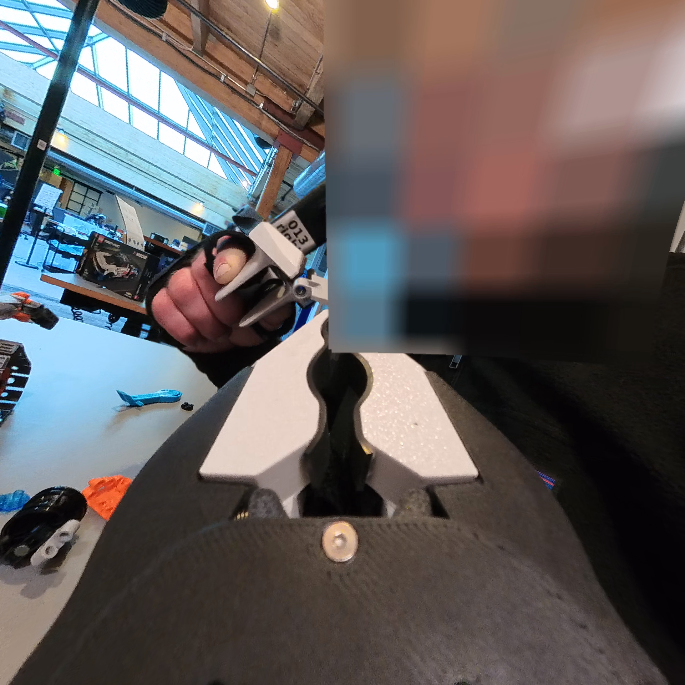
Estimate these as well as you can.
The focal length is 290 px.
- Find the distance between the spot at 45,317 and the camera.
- It's roughly 289 mm from the lens.
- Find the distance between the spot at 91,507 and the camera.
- It's roughly 202 mm from the lens.
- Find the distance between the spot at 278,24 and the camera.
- It's roughly 2833 mm from the lens.
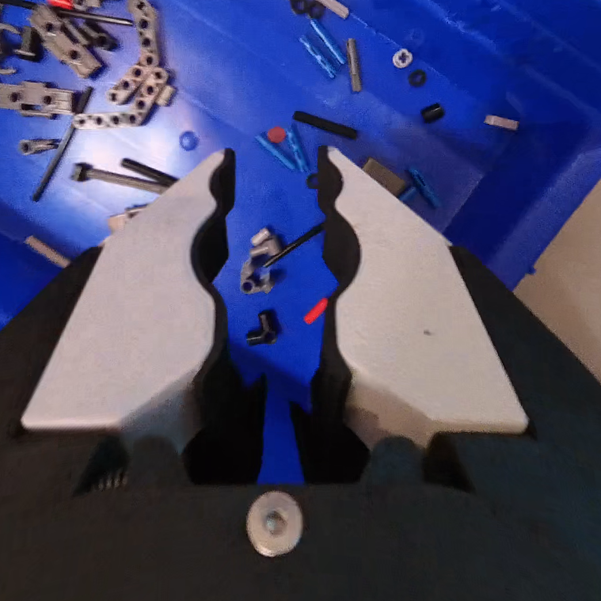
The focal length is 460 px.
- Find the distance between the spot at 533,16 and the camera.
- It's roughly 127 mm from the lens.
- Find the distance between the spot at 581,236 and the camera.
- It's roughly 236 mm from the lens.
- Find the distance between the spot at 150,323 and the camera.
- It's roughly 78 mm from the lens.
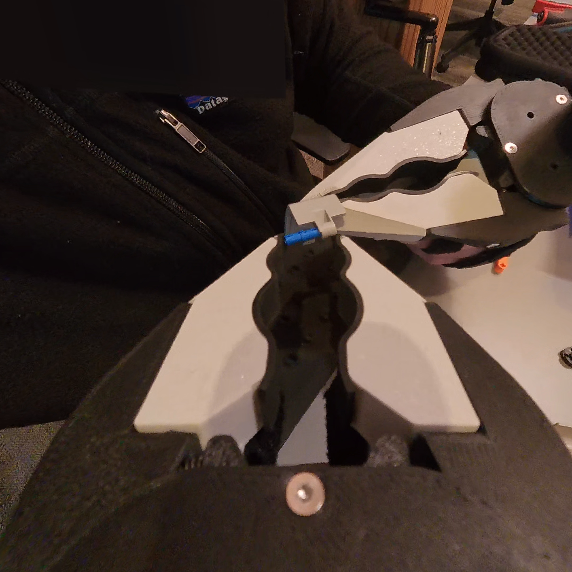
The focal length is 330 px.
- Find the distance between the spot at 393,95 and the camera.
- It's roughly 311 mm from the lens.
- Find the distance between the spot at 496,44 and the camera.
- It's roughly 429 mm from the lens.
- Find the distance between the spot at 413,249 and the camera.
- It's roughly 233 mm from the lens.
